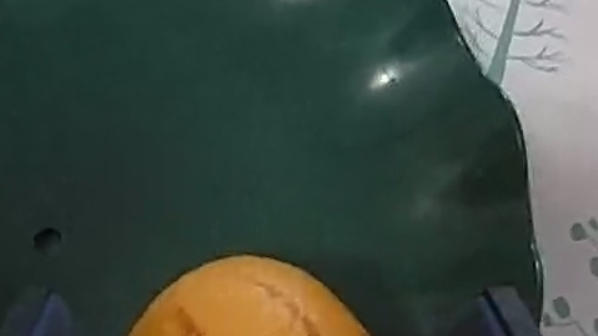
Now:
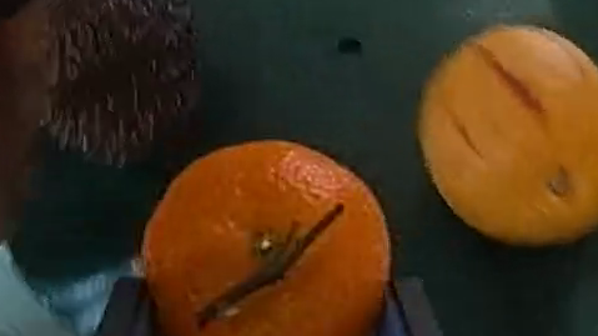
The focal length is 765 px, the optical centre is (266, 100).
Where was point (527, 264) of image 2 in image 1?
out of view
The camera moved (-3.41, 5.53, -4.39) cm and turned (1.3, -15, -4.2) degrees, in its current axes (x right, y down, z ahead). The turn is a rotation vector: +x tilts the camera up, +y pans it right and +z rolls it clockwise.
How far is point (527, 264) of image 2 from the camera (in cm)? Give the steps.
In image 1: out of view, so can't triangulate
Depth by eye ≈ 18.8 cm
